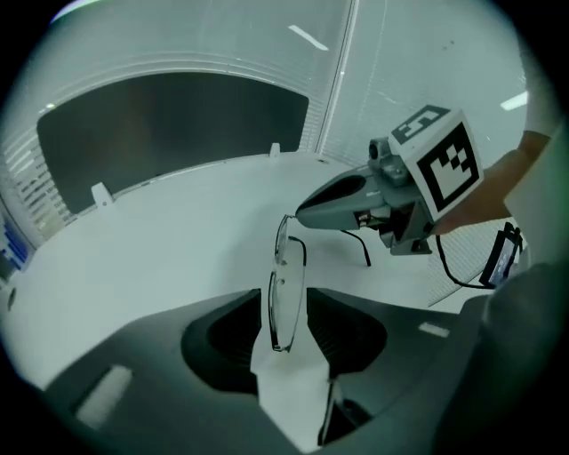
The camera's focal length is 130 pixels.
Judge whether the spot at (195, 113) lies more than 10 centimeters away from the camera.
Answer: yes
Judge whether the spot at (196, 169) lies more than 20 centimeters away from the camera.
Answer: yes
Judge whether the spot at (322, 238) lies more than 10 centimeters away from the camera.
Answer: yes
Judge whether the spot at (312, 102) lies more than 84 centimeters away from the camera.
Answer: no
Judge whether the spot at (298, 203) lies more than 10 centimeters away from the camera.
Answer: yes
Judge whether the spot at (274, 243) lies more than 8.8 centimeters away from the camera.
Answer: yes
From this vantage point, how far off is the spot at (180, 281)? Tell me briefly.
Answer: Around 13.2 centimeters.
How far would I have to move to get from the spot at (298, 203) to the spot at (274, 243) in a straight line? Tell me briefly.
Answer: Straight line: 12.5 centimeters.
